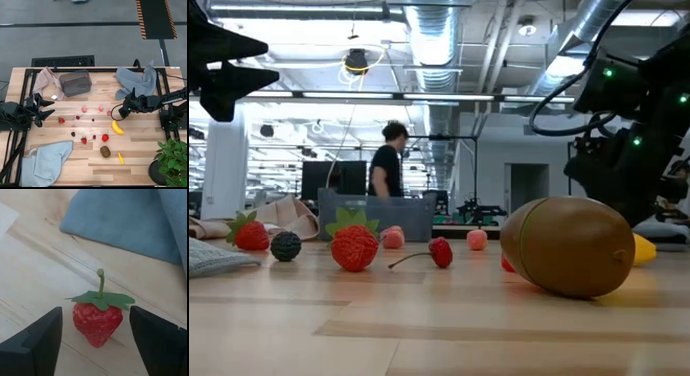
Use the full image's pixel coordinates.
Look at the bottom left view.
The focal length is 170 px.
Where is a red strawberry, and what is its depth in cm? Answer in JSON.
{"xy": [95, 321], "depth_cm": 9.8}
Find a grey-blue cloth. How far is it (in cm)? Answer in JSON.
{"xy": [163, 230], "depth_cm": 12.4}
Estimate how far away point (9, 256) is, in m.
0.135
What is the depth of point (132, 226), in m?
0.128
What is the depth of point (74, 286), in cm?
12.7
